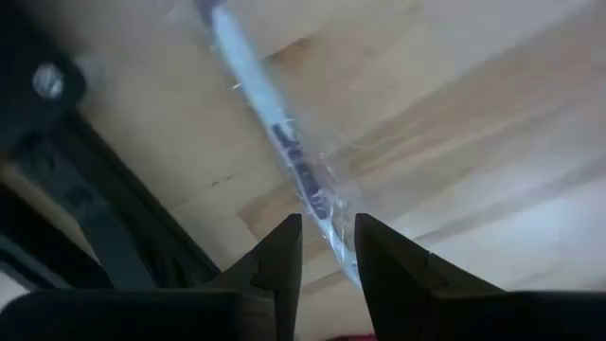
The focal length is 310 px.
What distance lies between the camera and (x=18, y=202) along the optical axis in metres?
0.142

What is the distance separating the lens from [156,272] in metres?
0.141

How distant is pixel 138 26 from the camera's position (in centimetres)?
11.9

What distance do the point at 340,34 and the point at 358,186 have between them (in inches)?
3.01

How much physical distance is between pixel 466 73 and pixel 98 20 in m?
0.157

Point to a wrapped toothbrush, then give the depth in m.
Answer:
(283,142), 0.149 m

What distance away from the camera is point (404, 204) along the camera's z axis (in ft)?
0.575

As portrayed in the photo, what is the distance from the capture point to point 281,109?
0.141 metres

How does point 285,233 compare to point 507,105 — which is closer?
point 285,233

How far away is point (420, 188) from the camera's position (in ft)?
0.562

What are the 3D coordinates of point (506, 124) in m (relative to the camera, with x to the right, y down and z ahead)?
(0.104, -0.025, 0.158)

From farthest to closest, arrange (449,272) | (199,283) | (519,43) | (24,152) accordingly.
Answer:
(199,283) → (519,43) → (24,152) → (449,272)

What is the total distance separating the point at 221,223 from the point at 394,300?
117mm

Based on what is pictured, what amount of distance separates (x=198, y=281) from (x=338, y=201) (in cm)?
8.7

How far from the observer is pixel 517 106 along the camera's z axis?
0.153 meters

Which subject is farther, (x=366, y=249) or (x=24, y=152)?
(x=24, y=152)

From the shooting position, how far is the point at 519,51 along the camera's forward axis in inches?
5.52

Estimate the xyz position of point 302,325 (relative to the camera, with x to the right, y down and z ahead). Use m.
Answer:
(-0.002, 0.108, 0.217)
